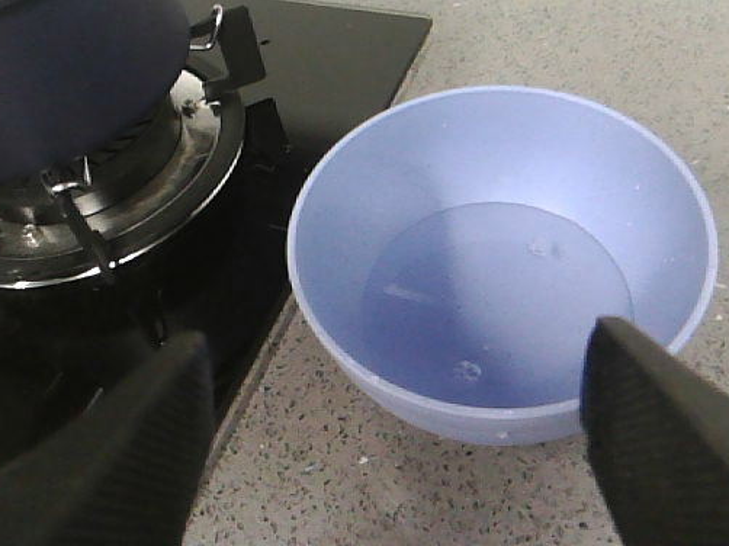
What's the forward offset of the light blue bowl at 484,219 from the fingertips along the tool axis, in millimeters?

201 millimeters

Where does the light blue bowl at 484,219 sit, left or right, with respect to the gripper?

Right

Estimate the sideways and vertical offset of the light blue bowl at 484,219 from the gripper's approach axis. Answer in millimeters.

41 millimeters to the right, 60 millimeters down

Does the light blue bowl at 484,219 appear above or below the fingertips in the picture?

Above

